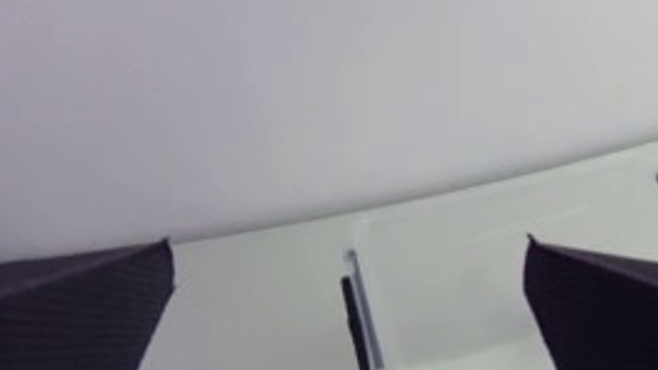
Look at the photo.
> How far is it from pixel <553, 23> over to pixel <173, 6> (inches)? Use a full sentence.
Going straight from pixel <553, 23> to pixel <173, 6> covers 18in.
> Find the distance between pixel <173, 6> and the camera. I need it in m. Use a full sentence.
Pixel <173, 6> lies at roughly 0.56m from the camera.
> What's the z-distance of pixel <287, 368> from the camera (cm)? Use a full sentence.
Relative to the camera, pixel <287, 368> sits at a depth of 54cm.
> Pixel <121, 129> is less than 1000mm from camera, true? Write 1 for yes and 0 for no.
1
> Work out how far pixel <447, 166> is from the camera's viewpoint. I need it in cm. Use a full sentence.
The camera is separated from pixel <447, 166> by 73cm.
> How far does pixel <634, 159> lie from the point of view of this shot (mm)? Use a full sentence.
Along the camera's viewing axis, pixel <634, 159> is 722mm out.
